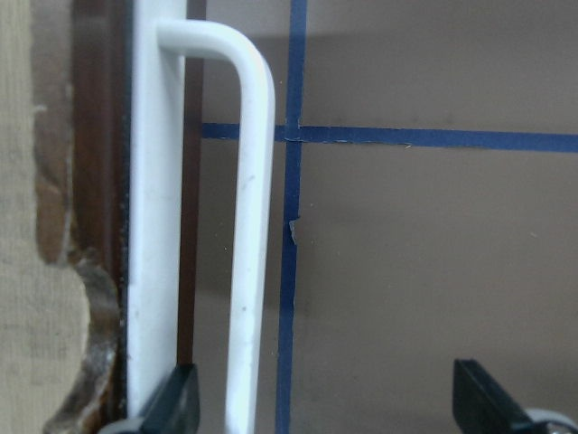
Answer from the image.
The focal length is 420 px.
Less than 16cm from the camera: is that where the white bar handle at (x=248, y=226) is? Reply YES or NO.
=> YES
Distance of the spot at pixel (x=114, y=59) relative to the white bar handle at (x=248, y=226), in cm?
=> 5.1cm
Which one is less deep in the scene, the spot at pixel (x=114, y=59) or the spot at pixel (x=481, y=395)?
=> the spot at pixel (x=114, y=59)
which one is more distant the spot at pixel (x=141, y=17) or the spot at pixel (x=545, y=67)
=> the spot at pixel (x=545, y=67)
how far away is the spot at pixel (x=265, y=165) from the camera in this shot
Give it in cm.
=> 11.1cm
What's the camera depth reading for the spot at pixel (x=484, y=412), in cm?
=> 12.1cm
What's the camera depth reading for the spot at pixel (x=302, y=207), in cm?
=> 26.5cm
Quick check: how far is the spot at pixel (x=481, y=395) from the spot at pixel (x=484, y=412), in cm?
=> 0.5cm
